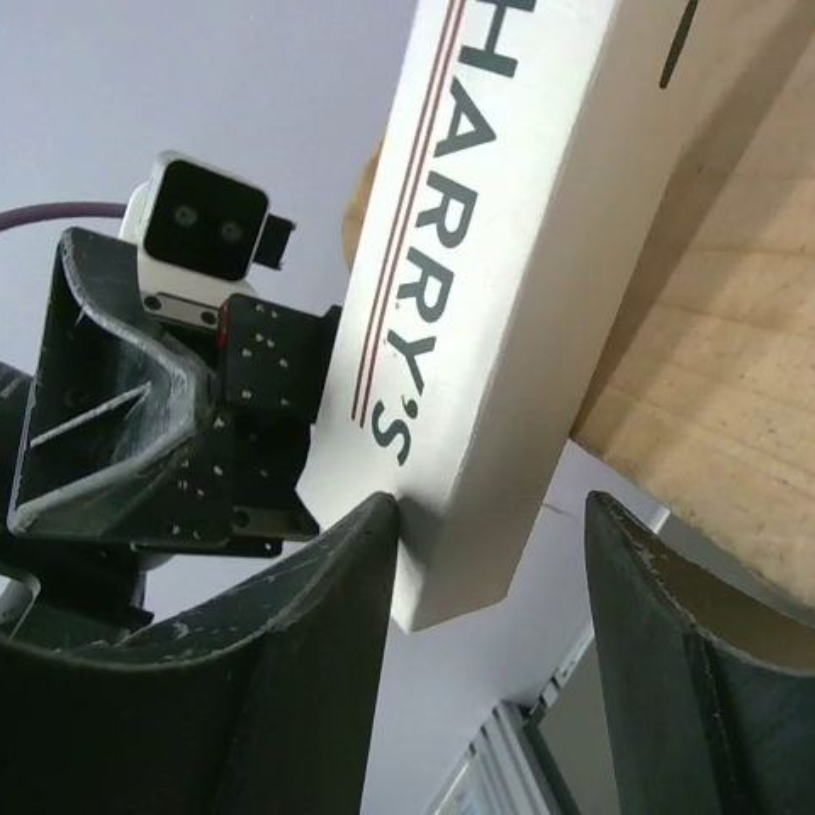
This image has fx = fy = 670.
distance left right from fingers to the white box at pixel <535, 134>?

The side-to-side move that centers the gripper on the white box at pixel <535, 134> is 0.9 cm to the right.

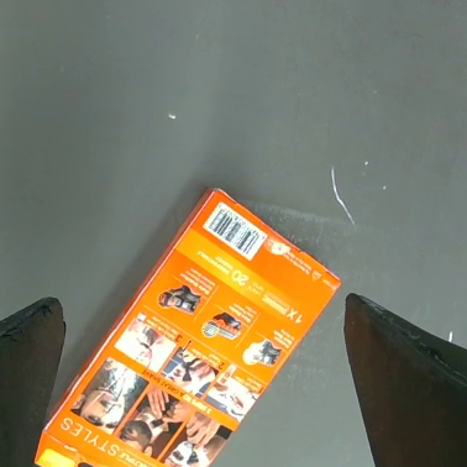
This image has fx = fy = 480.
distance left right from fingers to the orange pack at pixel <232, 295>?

The side-to-side move that centers the gripper on the orange pack at pixel <232, 295> is 1.8 cm to the right.

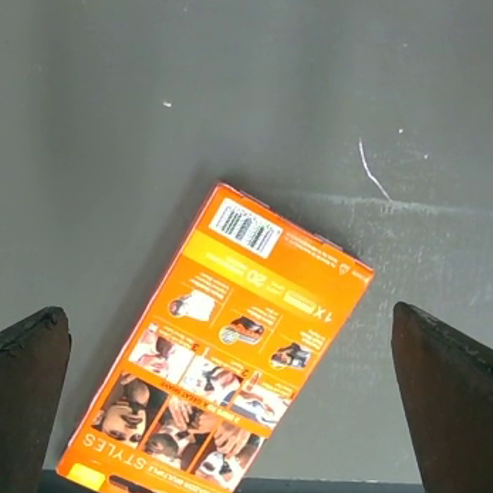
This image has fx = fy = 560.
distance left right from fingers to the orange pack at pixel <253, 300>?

The side-to-side move that centers the gripper on the orange pack at pixel <253, 300> is 1.4 cm to the right.

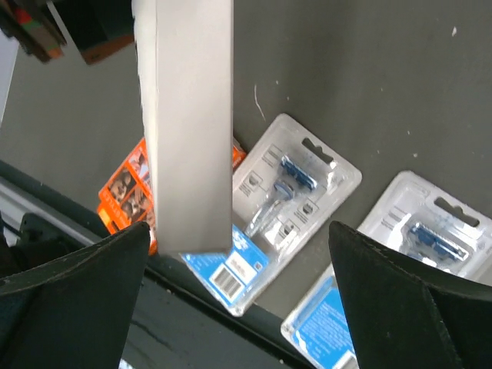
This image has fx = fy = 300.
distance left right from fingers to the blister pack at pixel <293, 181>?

The side-to-side move that centers the gripper on the blister pack at pixel <293, 181> is 5.0 cm to the right.

